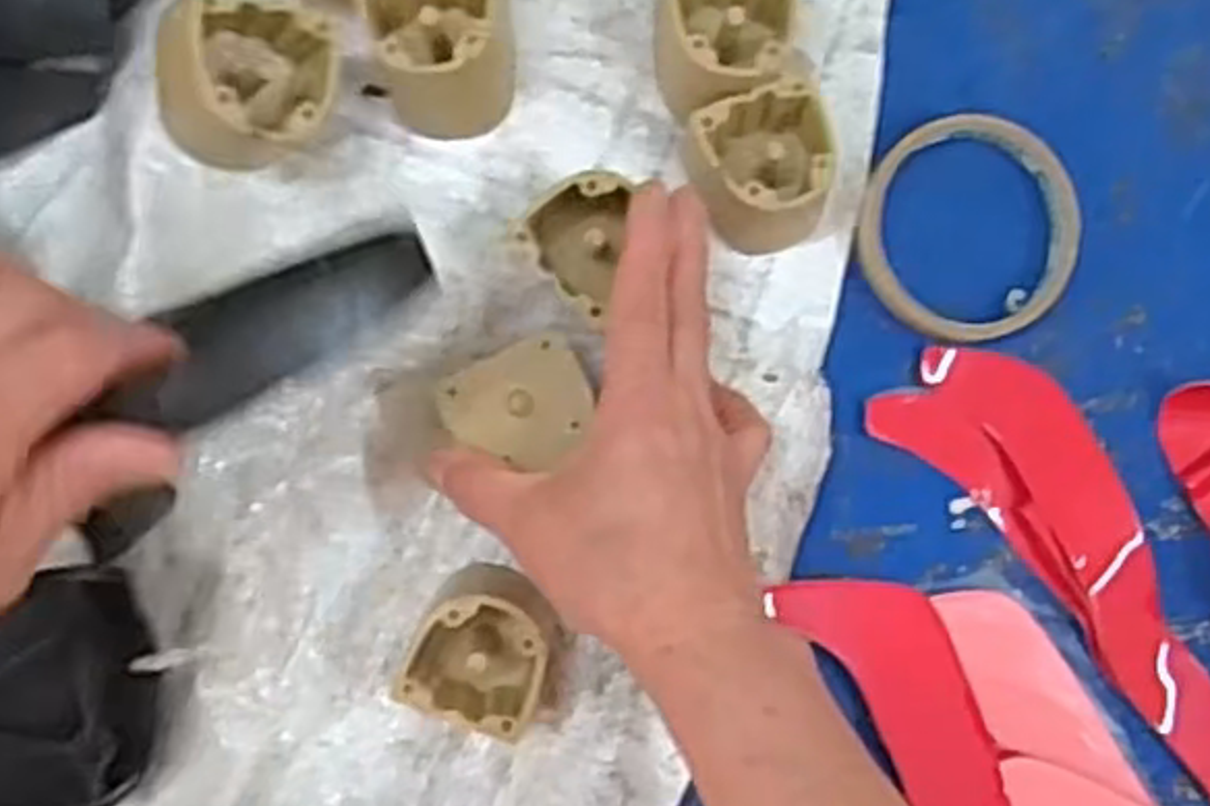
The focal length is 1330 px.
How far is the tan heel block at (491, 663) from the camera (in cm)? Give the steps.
Edges: (518, 572), (458, 727)
Real size: about 5.9 cm
Apparent size = sqrt((518 - 458)^2 + (727 - 572)^2) = 166 px
Distance from the camera = focal length * real size / apparent size = 1330 * 5.9 / 166 = 47.3 cm
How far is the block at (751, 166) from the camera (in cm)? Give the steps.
Edges: (762, 83), (762, 255)
Real size: about 6.3 cm
Apparent size = 255 - 83 = 172 px
Distance from the camera = focal length * real size / apparent size = 1330 * 6.3 / 172 = 48.7 cm
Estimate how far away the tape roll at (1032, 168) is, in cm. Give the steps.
Edges: (968, 112), (968, 346)
Real size: about 9.1 cm
Apparent size = 346 - 112 = 234 px
Distance from the camera = focal length * real size / apparent size = 1330 * 9.1 / 234 = 51.7 cm
